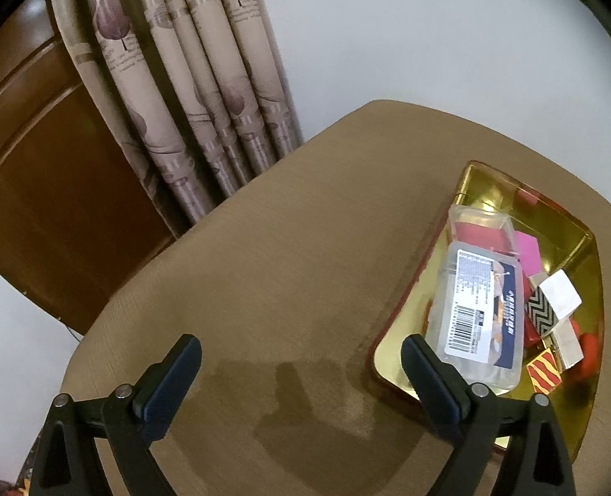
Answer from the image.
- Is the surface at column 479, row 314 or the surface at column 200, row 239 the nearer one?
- The surface at column 479, row 314
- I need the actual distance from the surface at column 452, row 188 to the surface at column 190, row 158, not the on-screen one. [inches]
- About 23.5 inches
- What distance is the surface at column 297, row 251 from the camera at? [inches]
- About 9.6 inches
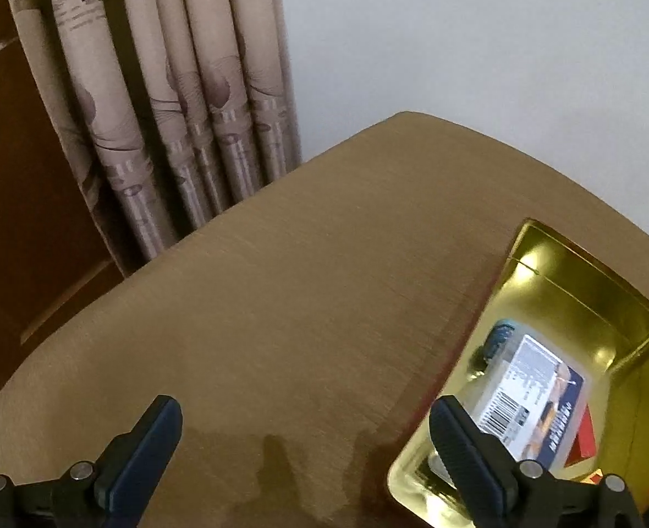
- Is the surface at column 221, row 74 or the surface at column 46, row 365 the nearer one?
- The surface at column 46, row 365
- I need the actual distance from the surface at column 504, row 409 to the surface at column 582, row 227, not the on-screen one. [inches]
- About 11.6 inches
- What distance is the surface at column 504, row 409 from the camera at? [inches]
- About 4.9 inches
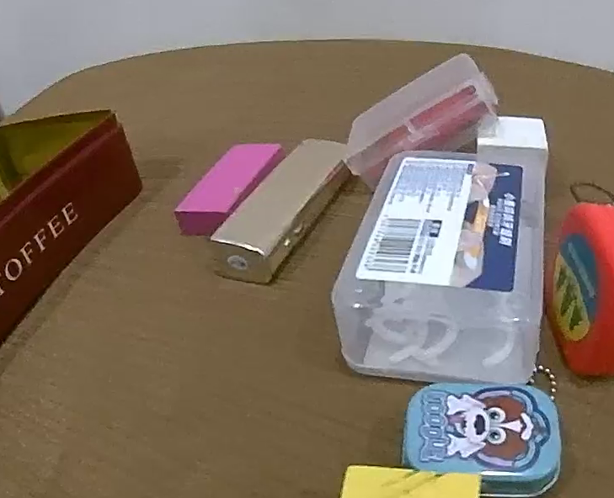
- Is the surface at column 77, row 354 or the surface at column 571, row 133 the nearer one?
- The surface at column 77, row 354
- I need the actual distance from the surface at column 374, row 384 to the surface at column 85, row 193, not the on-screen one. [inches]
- About 7.5 inches
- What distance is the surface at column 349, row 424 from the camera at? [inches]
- About 6.0 inches
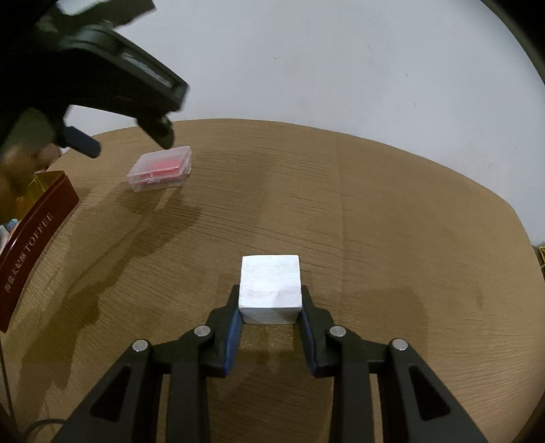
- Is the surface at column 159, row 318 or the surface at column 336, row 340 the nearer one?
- The surface at column 336, row 340
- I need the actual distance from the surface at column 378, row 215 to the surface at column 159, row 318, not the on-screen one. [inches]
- About 6.9 inches
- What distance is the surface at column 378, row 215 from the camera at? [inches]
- About 6.1 inches
